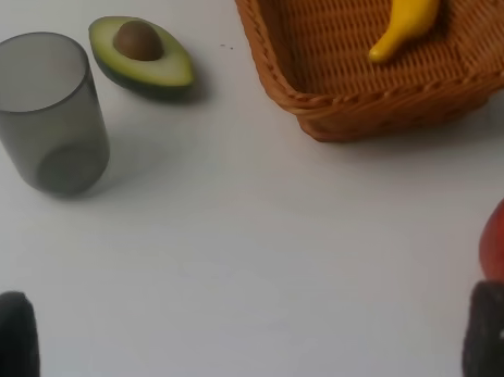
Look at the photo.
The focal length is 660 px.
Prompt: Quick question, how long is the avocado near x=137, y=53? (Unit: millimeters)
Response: around 89 millimeters

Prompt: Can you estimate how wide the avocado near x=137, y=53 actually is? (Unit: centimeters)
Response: around 5.5 centimeters

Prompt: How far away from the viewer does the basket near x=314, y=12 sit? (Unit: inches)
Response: around 21.8 inches

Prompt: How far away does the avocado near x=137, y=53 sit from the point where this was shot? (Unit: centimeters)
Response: around 49.6 centimeters

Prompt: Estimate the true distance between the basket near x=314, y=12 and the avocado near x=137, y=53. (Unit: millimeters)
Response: around 157 millimeters

